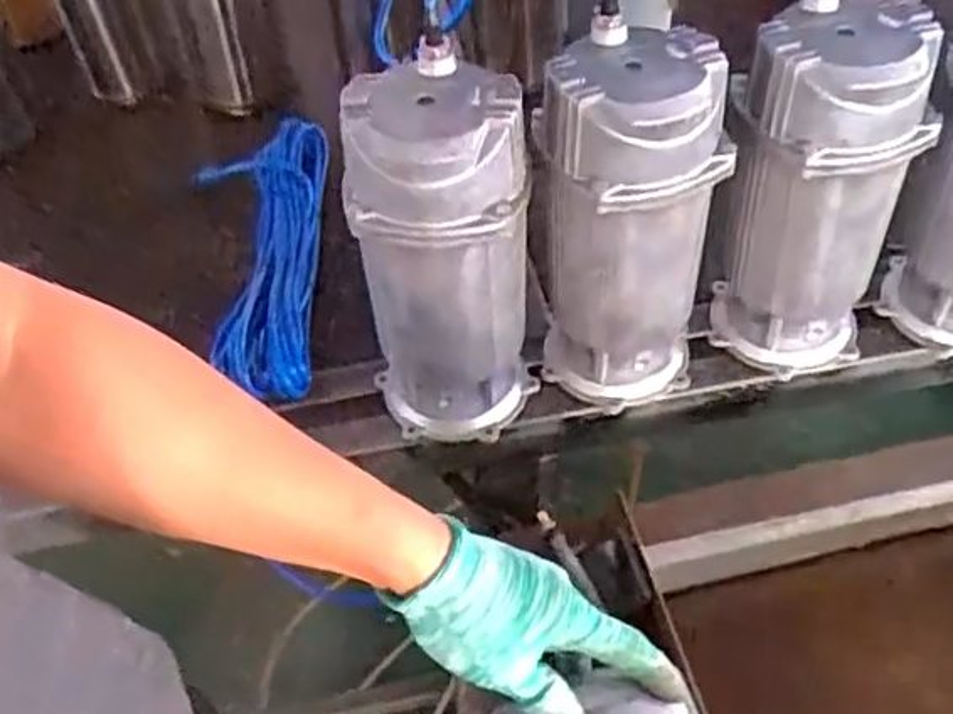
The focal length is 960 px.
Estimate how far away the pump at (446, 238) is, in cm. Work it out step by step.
Opposite edges: (424, 37), (436, 440)
Actual size ~ 31.2 cm
Apparent size = sqrt((436 - 424)**2 + (440 - 37)**2) = 403 px
Distance = focal length * actual size / apparent size = 960 * 31.2 / 403 = 74.3 cm
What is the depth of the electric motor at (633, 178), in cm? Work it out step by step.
Opposite edges: (616, 0), (638, 403)
Actual size ~ 31.9 cm
Apparent size = sqrt((638 - 616)**2 + (403 - 0)**2) = 404 px
Distance = focal length * actual size / apparent size = 960 * 31.9 / 404 = 75.8 cm
